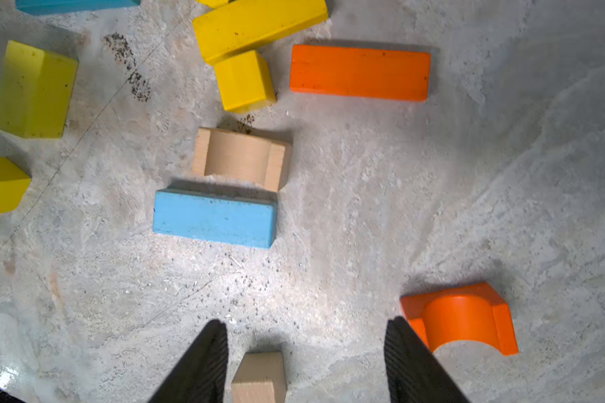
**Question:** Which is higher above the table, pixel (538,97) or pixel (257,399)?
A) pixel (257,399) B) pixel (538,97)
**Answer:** A

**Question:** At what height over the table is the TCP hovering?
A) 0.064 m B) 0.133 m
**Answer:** B

